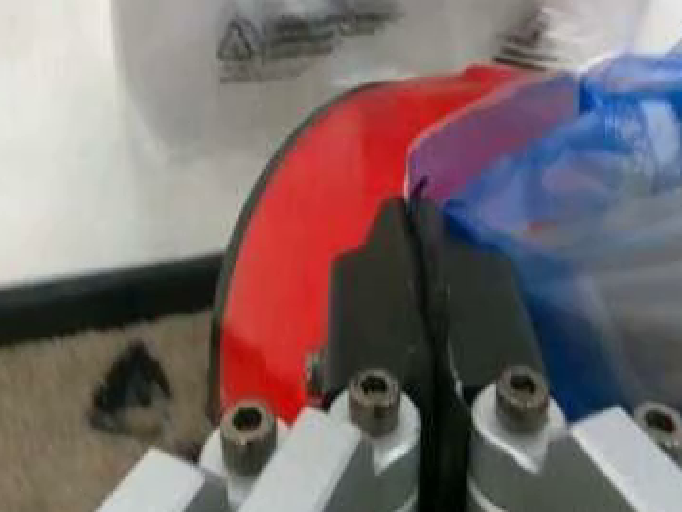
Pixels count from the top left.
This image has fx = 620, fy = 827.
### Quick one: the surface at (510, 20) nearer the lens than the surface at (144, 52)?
Nope

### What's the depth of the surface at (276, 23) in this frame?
33.5 cm

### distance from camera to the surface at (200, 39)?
32.5 cm

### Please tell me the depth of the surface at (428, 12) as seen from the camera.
36.0 cm

